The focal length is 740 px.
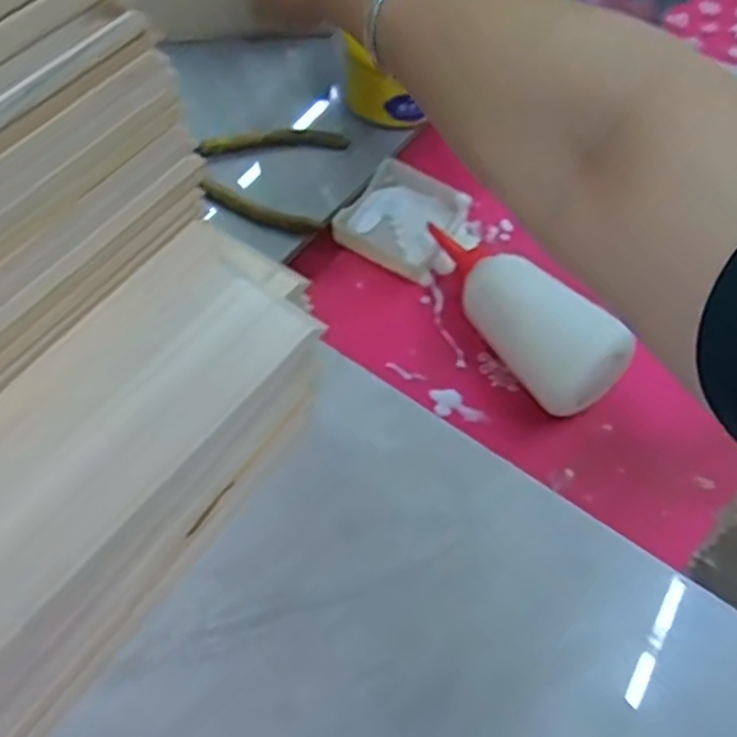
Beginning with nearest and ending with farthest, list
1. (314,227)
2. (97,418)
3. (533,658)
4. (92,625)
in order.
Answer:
(97,418) < (92,625) < (533,658) < (314,227)

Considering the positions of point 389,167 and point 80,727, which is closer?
point 80,727

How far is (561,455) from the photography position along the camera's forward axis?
1.409ft

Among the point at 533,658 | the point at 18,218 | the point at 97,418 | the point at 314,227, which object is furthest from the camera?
the point at 314,227

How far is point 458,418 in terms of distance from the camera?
44.5cm

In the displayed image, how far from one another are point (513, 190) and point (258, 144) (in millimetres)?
285

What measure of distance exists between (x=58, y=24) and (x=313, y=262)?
30.0 cm

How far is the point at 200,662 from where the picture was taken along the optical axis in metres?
0.346

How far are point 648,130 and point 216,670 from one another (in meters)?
0.292

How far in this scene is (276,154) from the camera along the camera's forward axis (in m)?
0.517

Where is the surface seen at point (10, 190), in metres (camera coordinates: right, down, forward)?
(-0.112, -0.056, 0.231)

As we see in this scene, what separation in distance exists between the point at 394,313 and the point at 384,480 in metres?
0.137

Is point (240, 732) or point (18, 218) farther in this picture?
point (240, 732)

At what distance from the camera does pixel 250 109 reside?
54.8 cm

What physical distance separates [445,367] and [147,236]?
221mm

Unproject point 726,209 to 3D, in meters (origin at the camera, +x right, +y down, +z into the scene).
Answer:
(0.107, -0.047, 0.219)

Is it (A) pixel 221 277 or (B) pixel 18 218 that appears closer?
(B) pixel 18 218

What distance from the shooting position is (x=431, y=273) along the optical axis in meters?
0.504

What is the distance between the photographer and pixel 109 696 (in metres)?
0.336

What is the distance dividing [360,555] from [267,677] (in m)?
0.072

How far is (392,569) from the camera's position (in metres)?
0.373

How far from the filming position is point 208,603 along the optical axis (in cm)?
35.9

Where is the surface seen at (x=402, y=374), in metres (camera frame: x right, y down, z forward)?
(0.021, 0.004, 0.461)
